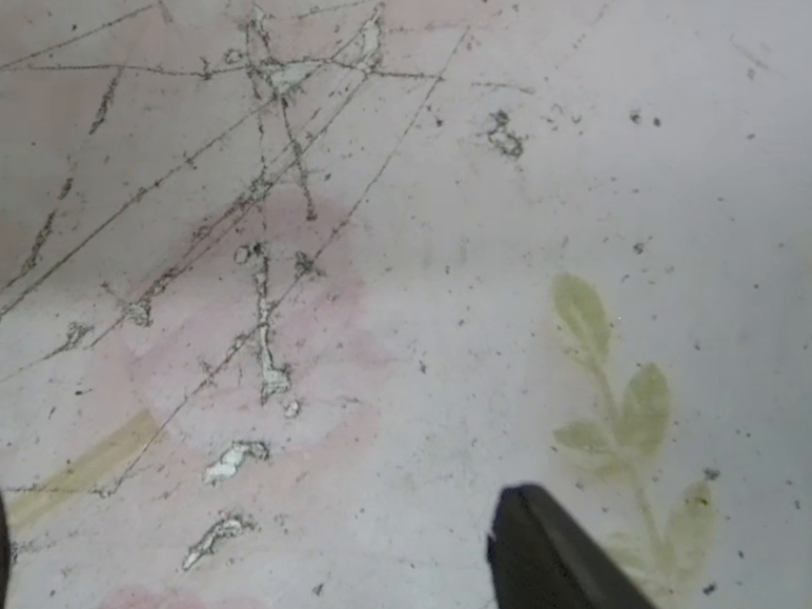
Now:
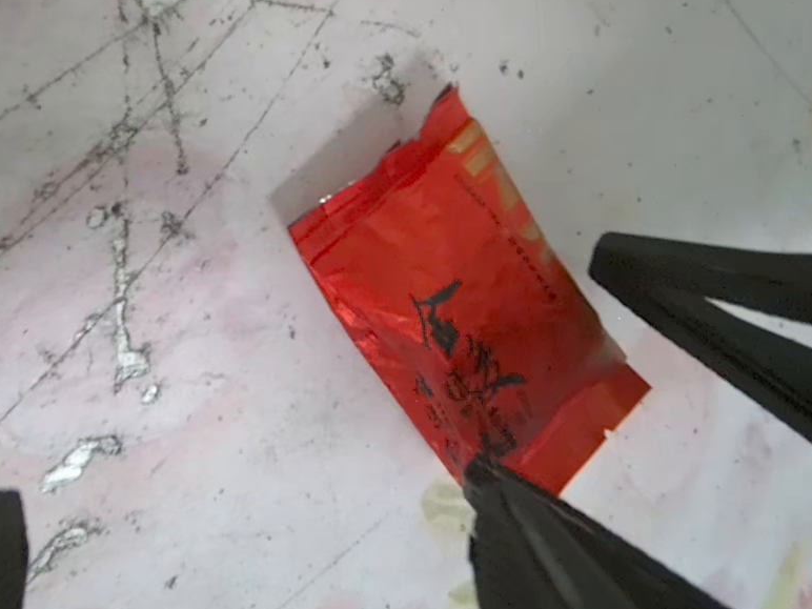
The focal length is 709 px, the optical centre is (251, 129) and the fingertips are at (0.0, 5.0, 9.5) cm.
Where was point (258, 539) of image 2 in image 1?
[401, 564]
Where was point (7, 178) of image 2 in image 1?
[173, 222]
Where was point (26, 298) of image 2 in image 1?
[189, 317]
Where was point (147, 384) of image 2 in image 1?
[289, 400]
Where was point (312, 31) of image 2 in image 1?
[424, 94]
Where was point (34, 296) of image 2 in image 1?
[194, 316]
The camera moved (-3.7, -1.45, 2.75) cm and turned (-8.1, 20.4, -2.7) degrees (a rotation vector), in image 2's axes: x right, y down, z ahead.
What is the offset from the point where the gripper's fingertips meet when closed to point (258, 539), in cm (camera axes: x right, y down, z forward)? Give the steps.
In image 1: (401, 564)
Lens distortion: small
Corrected for the turn = (401, 564) rotated by (8.1, -20.4, 2.7) degrees = (127, 434)
Shift in x = 127 - 258 = -131 px
Pixels from centre = 127 - 251 = -124 px
Depth = (focal length * move right - pixels from centre * move ahead) / shift = (709 * (-3.7) - (-124) * 2.75) / (-131) = (-2623.3 - (-341)) / (-131) = -2282.3 / (-131) = 17.4 cm
Right of the camera: about 0.2 cm
Down from the camera: about 9.4 cm
From the fingertips = (right, down, depth) - fingertips = (0.2, 9.4, 17.4) - (0.0, 5.0, 9.5) = (0.2, 4.4, 7.9) cm
Is that point where the fingertips would close? no
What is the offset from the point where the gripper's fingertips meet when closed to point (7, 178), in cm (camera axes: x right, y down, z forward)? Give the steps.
In image 1: (173, 222)
Lens distortion: small
Corrected for the turn = (173, 222) rotated by (8.1, -20.4, 2.7) degrees = (-106, 114)
Shift in x = -106 - 7 = -113 px
Pixels from centre = -106 - 251 = -357 px
Depth = (focal length * move right - pixels from centre * move ahead) / shift = (709 * (-3.7) - (-357) * 2.75) / (-113) = (-2623.3 - (-981.75)) / (-113) = -1641.55 / (-113) = 14.5 cm
Right of the camera = (x - centre x) * depth / focal length = (7 - 251) * 14.5 / 709 = -5.0 cm
Down from the camera = (y - centre y) * depth / focal length = (178 - 129) * 14.5 / 709 = 1.0 cm
From the fingertips = (right, down, depth) - fingertips = (-5.0, 1.0, 14.5) - (0.0, 5.0, 9.5) = (-5.0, -4.0, 5.0) cm
Is that point where the fingertips would close? no
